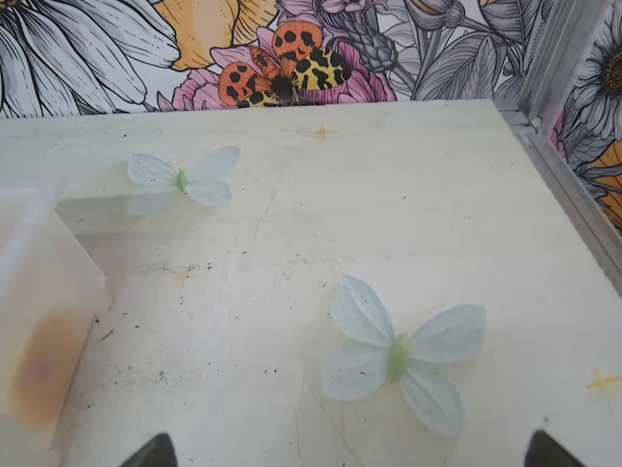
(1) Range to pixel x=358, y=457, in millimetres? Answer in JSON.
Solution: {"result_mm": 181}
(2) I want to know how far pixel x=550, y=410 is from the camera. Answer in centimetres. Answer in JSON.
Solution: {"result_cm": 18.5}
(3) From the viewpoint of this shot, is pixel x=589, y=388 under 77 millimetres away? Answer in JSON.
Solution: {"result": false}
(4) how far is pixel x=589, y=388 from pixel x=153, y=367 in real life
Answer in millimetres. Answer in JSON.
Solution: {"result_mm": 264}
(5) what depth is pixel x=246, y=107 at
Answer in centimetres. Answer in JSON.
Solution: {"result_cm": 42.0}
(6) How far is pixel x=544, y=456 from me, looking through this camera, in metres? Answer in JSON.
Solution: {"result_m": 0.075}
